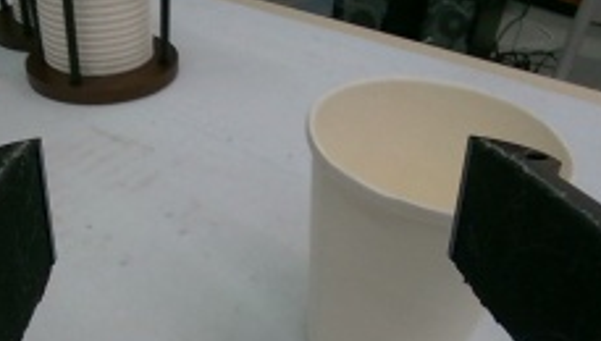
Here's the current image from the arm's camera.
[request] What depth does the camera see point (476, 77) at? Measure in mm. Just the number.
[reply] 438
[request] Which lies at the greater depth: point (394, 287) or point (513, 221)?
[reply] point (394, 287)
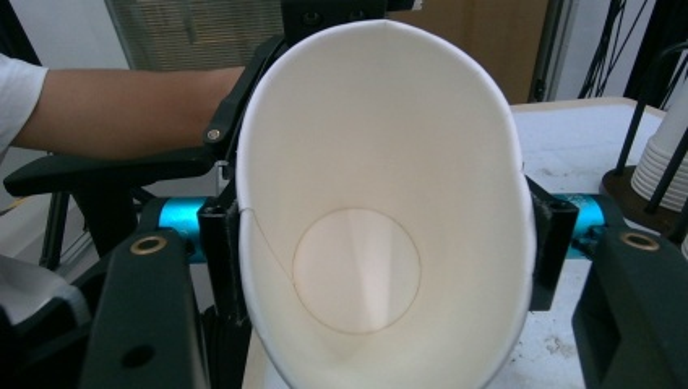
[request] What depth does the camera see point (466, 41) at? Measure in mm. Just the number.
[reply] 1709
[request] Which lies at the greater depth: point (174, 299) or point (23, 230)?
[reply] point (23, 230)
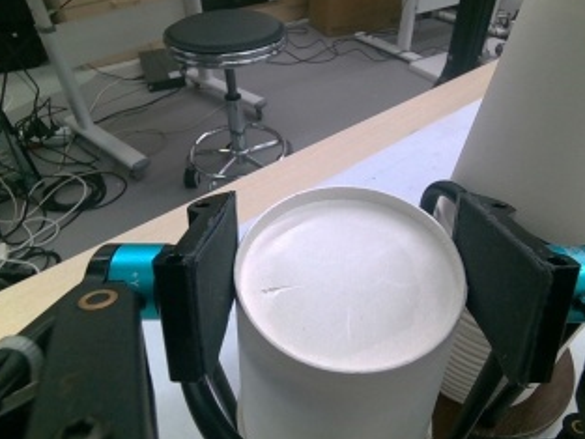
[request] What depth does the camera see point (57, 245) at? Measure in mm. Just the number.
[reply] 1236
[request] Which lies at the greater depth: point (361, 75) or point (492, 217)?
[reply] point (361, 75)
